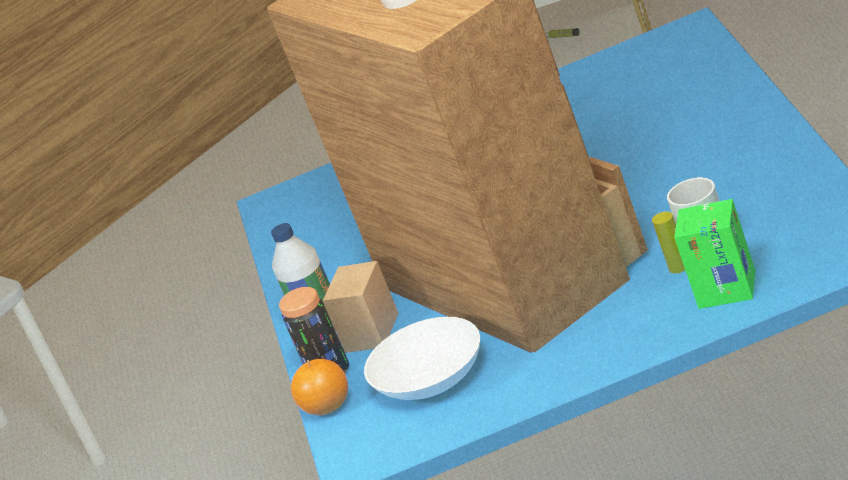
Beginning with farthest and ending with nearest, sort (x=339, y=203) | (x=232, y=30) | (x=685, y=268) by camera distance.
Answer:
1. (x=232, y=30)
2. (x=339, y=203)
3. (x=685, y=268)

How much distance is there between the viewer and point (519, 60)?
2975 mm

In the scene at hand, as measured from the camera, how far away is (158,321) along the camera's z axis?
5314 mm

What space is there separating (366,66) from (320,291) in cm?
42.4

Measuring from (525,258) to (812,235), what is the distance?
39.9 centimetres

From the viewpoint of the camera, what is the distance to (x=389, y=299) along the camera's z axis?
3.288 meters

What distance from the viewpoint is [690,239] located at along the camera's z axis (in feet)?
9.855

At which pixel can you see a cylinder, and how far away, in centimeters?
(668,241), 312.7 centimeters

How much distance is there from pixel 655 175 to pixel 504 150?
1.529 ft

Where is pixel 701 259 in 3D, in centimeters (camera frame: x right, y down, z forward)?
(36.5, 2.6, 301.8)

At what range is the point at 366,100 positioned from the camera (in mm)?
3069

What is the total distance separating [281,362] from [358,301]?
1.790m

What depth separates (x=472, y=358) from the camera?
121.00 inches

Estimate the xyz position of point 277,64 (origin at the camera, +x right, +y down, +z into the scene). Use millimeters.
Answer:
(-390, -467, 6104)

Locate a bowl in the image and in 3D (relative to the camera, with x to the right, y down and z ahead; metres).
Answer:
(423, 358), at (-0.001, 0.164, 3.179)

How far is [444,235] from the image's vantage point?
3.116 metres

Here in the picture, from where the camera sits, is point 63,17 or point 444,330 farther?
point 63,17

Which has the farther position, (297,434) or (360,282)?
(297,434)

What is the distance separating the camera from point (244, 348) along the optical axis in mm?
5081
